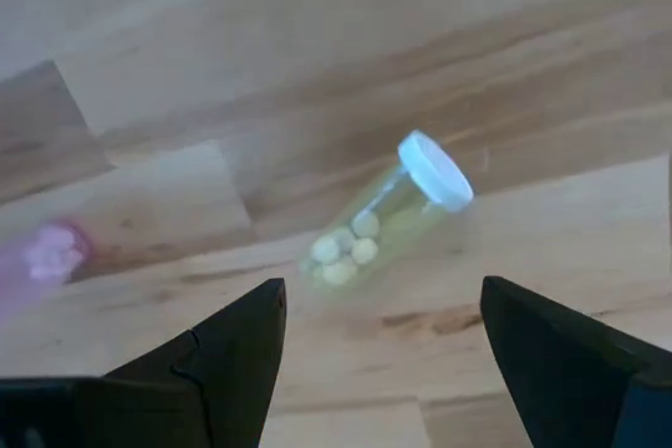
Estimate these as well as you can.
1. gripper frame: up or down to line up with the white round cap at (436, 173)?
You'd move up.
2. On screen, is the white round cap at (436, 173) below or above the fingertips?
In the image, the white round cap at (436, 173) is above the fingertips.
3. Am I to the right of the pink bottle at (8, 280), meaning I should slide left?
Yes
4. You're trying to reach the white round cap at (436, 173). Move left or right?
Right!
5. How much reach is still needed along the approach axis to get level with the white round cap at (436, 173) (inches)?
0.7 inches forward.
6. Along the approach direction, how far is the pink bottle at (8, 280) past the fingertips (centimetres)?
3.3 centimetres ahead.
